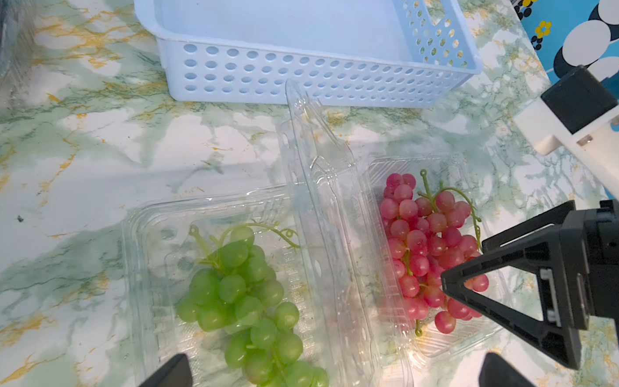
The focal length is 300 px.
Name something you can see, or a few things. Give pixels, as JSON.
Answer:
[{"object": "open clear container", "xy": [149, 274]}]

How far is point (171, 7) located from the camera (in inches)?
12.23

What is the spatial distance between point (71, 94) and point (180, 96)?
8.0 centimetres

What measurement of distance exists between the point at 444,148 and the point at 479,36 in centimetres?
27.8

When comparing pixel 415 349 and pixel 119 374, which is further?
pixel 415 349

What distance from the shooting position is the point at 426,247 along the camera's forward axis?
0.896 ft

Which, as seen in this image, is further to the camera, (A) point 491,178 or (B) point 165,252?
(A) point 491,178

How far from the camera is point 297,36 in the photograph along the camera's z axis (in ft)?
1.172

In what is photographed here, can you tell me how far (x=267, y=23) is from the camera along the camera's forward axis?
347 millimetres

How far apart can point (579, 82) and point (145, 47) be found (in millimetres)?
338

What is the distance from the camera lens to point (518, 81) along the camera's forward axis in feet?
1.704

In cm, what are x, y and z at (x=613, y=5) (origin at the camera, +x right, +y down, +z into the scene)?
(57.1, -33.0, 52.1)

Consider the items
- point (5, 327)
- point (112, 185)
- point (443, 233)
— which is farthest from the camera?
point (443, 233)

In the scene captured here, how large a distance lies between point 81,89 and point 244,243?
178 millimetres

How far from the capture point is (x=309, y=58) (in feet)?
0.826

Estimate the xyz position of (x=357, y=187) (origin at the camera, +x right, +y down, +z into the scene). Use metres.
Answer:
(0.053, -0.006, 0.317)

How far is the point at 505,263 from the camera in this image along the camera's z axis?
0.162 m

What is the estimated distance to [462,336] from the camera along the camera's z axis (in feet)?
0.985
